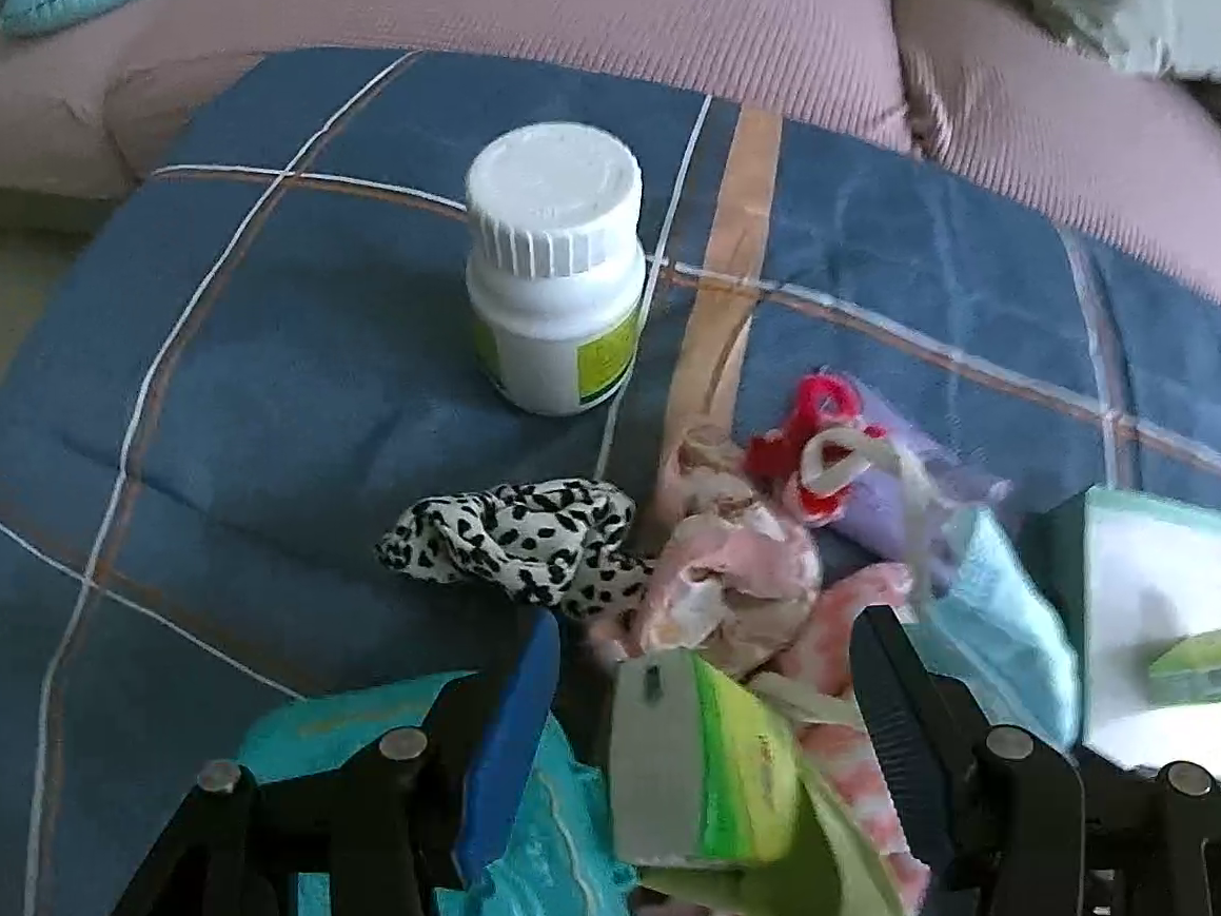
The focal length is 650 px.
**Question:** in this photo, which way does the pink striped sock have to slide to end up at the white pill bottle: right or left?
**Answer:** left

**Question:** quick one: does the pink striped sock move right or left to get to the leopard-print scrunchie?
**Answer:** left

**Question:** In screen terms, is the teal wipes pack up or down from the pink striped sock?
**Answer:** down

**Question:** Is the pink striped sock positioned on the right or on the left of the teal wipes pack, as seen in the image?
**Answer:** right

**Question:** From the camera's point of view, does the pink striped sock need to move closer or farther to get to the teal wipes pack?
**Answer:** closer

**Question:** The teal wipes pack is where the white pill bottle needs to go. Does it have to move closer to the camera or farther from the camera?
**Answer:** closer

**Question:** The teal wipes pack stays put; to reach it, must the leopard-print scrunchie move farther from the camera or closer to it?
**Answer:** closer

